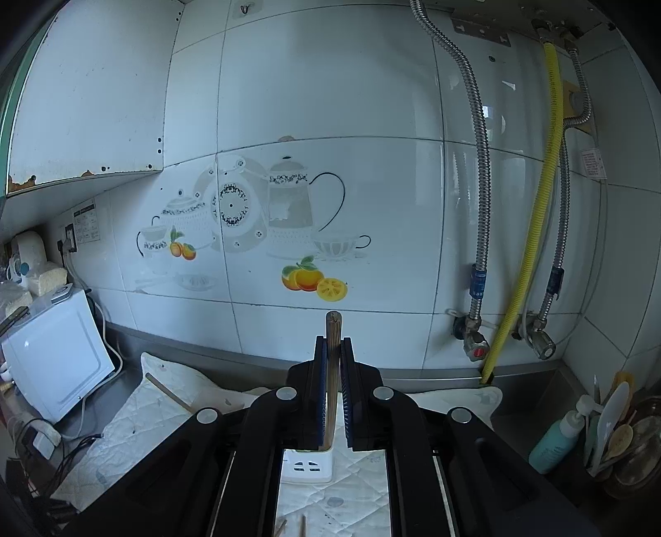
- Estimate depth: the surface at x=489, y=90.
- 23 centimetres
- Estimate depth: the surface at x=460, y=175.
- 29 centimetres
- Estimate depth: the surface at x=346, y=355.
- 11 centimetres
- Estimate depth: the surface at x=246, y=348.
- 45 centimetres
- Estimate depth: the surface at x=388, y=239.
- 34 centimetres
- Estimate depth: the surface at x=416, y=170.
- 30 centimetres
